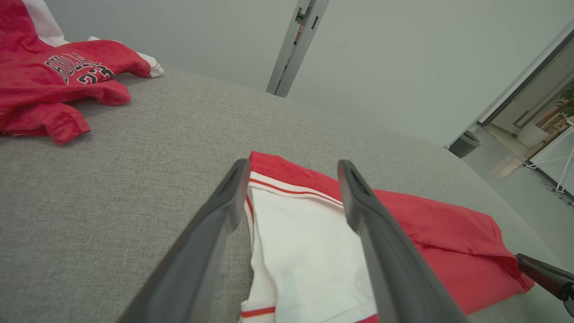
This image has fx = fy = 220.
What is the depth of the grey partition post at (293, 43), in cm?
67.8
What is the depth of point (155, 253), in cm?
15.4
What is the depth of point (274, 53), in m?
0.647
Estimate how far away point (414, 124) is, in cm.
97.2
